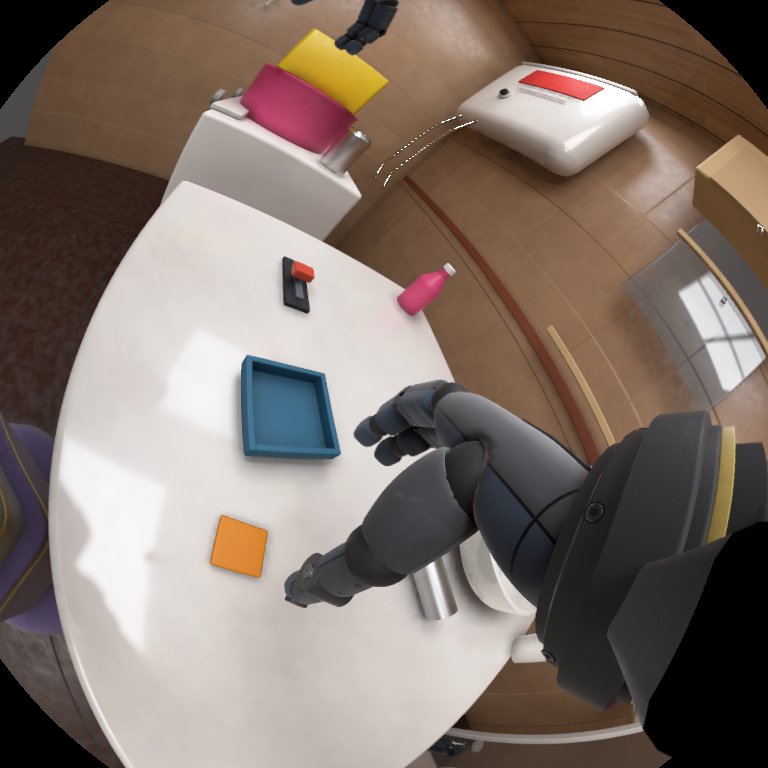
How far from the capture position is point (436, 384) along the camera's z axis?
12.6cm

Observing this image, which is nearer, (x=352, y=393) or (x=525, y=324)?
(x=352, y=393)

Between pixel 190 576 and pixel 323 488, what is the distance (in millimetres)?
184

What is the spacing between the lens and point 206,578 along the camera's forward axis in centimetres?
17.2

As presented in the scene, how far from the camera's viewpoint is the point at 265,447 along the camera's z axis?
26.0 cm

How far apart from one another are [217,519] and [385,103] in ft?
7.943

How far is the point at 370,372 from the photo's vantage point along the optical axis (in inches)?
20.11

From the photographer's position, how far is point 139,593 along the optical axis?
0.396 ft

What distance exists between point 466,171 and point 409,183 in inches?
20.98

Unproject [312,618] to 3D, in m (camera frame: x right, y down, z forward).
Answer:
(-0.072, 0.236, 0.212)

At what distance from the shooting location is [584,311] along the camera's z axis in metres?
0.938

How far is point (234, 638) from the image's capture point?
152 millimetres

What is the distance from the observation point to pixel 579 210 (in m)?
0.958

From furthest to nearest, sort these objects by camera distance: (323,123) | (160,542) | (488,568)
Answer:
(323,123)
(488,568)
(160,542)

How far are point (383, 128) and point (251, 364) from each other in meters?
2.251

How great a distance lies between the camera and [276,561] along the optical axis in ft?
0.747

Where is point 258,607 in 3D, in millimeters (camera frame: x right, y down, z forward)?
(-115, 205, 186)

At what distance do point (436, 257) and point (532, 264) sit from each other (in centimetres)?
60.3

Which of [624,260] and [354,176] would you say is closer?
[624,260]

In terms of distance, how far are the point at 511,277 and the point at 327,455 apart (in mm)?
1258

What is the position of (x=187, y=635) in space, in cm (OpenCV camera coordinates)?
(-16.1, 20.7, 12.6)

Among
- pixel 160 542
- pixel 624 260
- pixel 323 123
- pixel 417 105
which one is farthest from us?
pixel 417 105

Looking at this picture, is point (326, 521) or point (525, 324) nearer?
point (326, 521)
